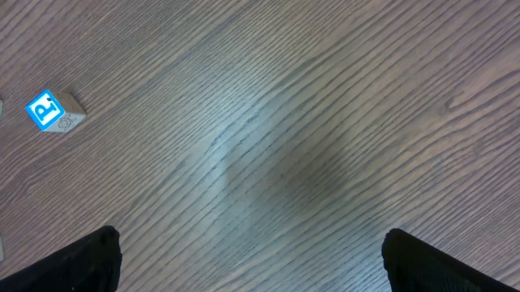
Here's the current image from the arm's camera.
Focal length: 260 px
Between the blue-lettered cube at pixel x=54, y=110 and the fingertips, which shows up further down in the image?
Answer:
the fingertips
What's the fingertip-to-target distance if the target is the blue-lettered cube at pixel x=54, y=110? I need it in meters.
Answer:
0.256 meters
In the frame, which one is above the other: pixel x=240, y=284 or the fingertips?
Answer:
the fingertips
